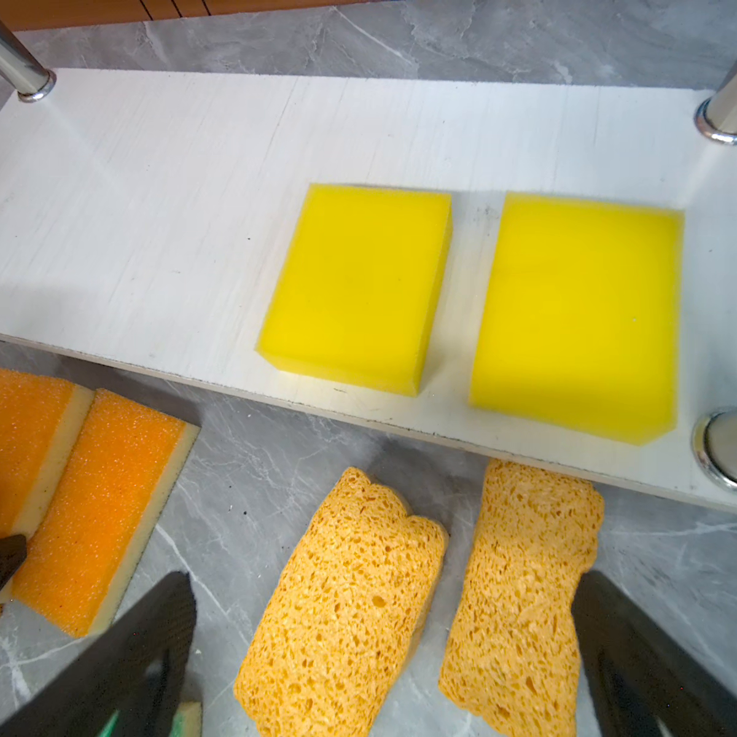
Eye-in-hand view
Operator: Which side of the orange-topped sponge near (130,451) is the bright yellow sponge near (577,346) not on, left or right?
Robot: Left.
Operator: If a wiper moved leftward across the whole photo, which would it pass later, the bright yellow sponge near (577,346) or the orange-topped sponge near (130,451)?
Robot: The orange-topped sponge.
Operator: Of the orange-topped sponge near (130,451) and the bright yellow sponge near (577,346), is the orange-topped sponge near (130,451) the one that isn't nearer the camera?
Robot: Yes.
